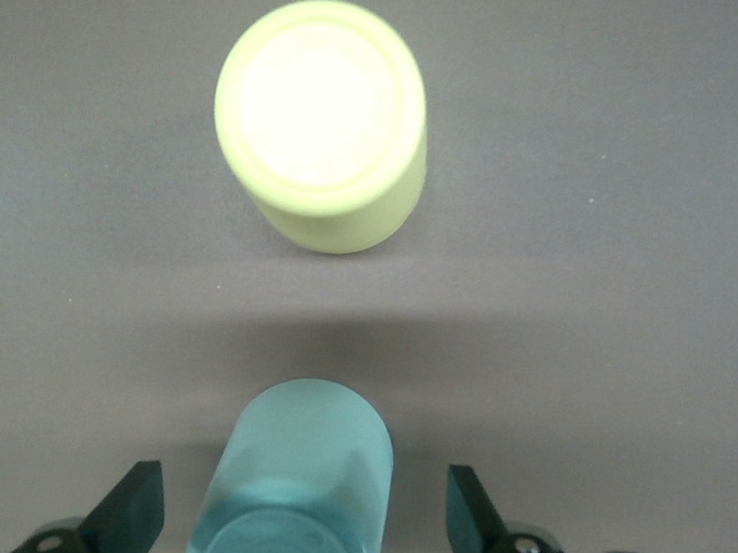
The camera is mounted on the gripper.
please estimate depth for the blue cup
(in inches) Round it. 5 inches
